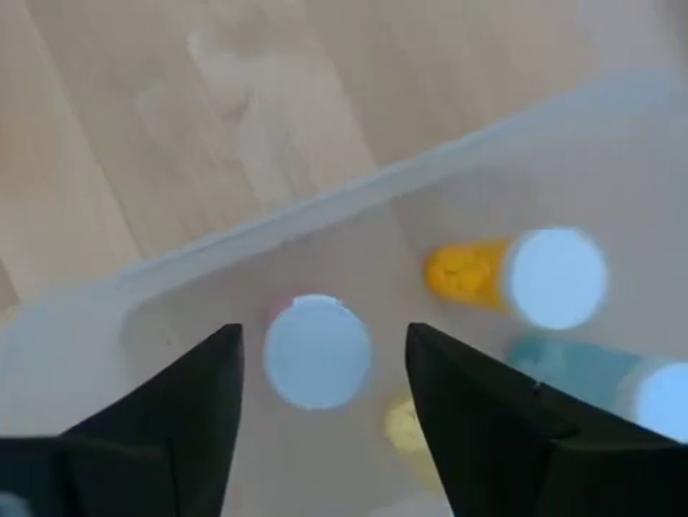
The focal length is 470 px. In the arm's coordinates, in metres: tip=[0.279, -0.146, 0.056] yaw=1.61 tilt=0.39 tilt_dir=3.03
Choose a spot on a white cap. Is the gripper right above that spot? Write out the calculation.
White cap: pixel (316, 342)
Going straight down, the gripper lands at: (323, 338)
Error right in the picture ~ -0.001 m
Error up in the picture ~ -0.001 m
Picture right, in the arm's axes = (cos(yaw), sin(yaw)) = (cos(1.61), sin(1.61)) = (-0.039, 0.999)
Picture up, in the arm's axes = (-sin(yaw), cos(yaw)) = (-0.999, -0.039)
Move = error right * picture right + error up * picture up = -0.001 * (-0.039, 0.999) + (-0.001) * (-0.999, -0.039) = (0.001, -0.001) m
Target = tip + move = (0.279, -0.146) + (0.001, -0.001) = (0.280, -0.147) m
Distance to move = sqrt(0.001**2 + (-0.001)**2) = 0.001 m
Lined up (within 0.02 m)? 0.001 < 0.02, so yes
